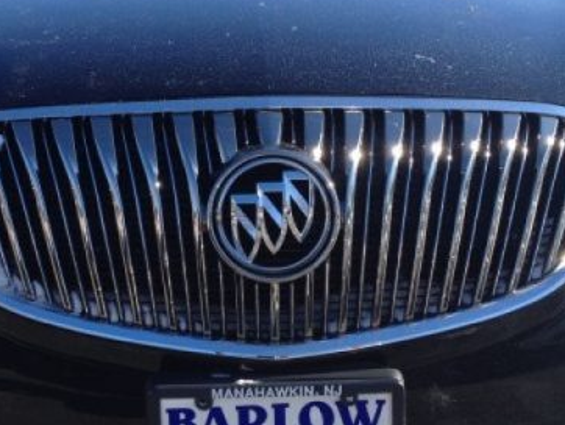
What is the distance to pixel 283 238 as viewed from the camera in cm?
170

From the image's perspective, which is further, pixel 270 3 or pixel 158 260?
pixel 270 3

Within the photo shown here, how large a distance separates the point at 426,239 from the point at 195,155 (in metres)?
0.37

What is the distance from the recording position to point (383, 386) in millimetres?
1712

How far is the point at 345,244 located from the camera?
1716 millimetres

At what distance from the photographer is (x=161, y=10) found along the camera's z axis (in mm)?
2119

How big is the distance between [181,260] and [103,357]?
182mm

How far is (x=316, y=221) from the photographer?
170 cm

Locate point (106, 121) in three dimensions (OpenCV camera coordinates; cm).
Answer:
(-26, -14, 172)

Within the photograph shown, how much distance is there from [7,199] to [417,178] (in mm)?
609

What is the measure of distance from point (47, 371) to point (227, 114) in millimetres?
461

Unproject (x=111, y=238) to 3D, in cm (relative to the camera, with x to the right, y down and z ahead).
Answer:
(-25, 4, 170)

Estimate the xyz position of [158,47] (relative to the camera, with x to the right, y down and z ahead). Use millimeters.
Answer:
(-203, -269, 1887)

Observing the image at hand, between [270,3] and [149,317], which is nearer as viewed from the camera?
[149,317]

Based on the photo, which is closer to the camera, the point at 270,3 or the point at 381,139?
the point at 381,139

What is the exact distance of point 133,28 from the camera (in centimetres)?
199

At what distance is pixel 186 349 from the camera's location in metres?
1.70

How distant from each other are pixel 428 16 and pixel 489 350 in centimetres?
65

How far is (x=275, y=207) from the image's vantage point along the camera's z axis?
1.69 metres

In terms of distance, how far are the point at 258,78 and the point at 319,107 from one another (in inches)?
4.4

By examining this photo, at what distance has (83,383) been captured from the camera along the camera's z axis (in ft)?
5.60
